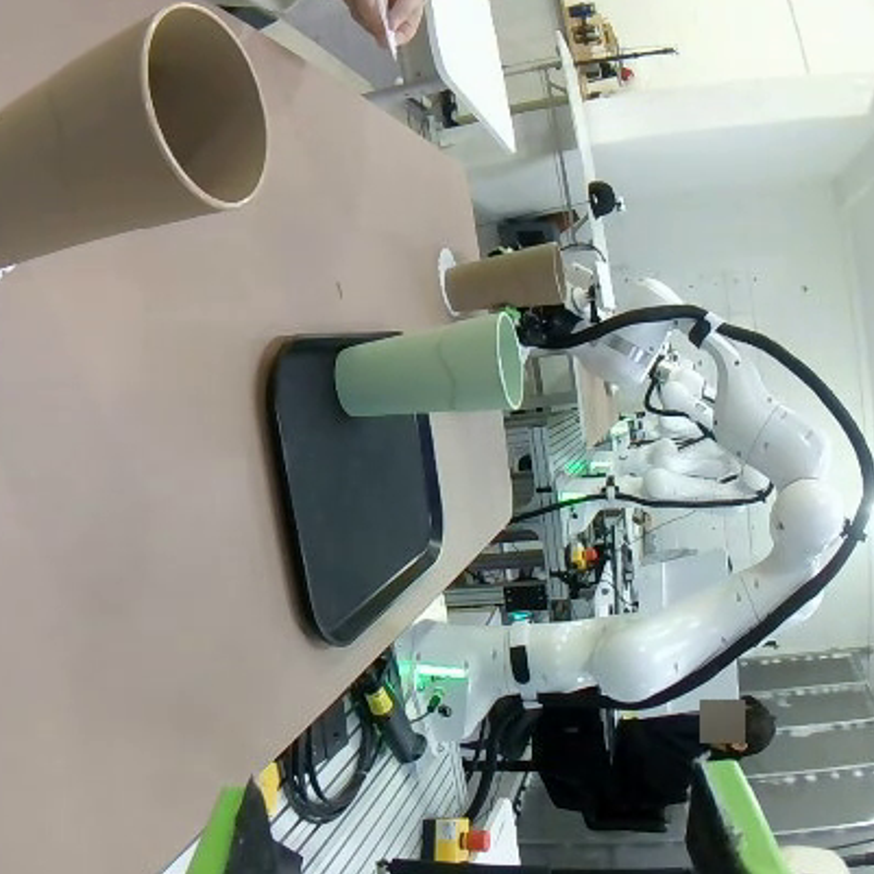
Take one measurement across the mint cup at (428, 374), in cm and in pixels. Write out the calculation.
Actual span ≈ 7.0 cm
Edge pixels: (426, 332), (431, 412)
Span in the image = √((431 − 426)² + (412 − 332)²) = 80 px
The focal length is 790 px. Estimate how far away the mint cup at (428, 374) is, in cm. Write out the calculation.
Depth = focal length × actual span ÷ span in the image = 790 × 7.0 ÷ 80 = 69.1 cm
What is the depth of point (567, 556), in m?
2.668
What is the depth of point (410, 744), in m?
1.072
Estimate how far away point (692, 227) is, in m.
5.380
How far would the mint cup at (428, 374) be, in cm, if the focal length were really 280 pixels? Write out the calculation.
Depth = focal length × actual span ÷ span in the image = 280 × 7.0 ÷ 80 = 24.5 cm
